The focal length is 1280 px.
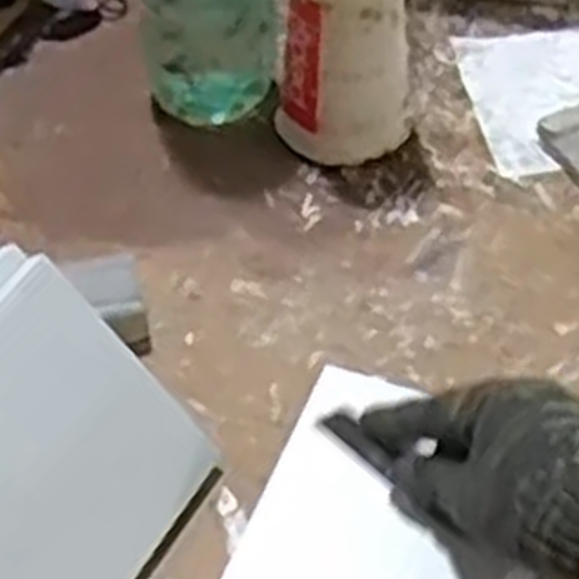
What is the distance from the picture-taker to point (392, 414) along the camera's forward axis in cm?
61.3

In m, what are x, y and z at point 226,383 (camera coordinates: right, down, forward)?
(-0.033, 0.050, 0.678)

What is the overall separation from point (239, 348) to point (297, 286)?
5.2 cm

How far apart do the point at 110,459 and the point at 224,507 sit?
0.207 ft

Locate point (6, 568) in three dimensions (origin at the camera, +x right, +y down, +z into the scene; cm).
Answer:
(-12.5, 12.3, 57.1)

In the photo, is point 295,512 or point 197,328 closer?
point 295,512

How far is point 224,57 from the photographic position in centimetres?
76.6

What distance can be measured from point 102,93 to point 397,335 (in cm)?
27.2

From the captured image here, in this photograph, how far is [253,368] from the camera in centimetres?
68.3

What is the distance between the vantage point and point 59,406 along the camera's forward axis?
1.954 feet

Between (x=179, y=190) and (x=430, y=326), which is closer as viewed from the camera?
(x=430, y=326)

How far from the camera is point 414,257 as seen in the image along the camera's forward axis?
0.726m

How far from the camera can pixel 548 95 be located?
2.648 feet

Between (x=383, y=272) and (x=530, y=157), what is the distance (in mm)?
127

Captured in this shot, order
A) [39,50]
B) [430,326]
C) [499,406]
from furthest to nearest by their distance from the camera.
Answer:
[39,50] > [430,326] > [499,406]

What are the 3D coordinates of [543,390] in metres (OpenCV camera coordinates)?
(0.111, 0.044, 0.554)

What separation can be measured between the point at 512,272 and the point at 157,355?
20.3cm

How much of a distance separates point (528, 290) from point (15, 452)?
0.970ft

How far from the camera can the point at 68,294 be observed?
0.599 meters

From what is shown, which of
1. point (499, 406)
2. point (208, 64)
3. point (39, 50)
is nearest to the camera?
point (499, 406)

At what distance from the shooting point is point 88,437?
1.975ft

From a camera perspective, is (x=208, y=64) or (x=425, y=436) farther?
(x=208, y=64)

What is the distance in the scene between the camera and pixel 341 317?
2.299 feet
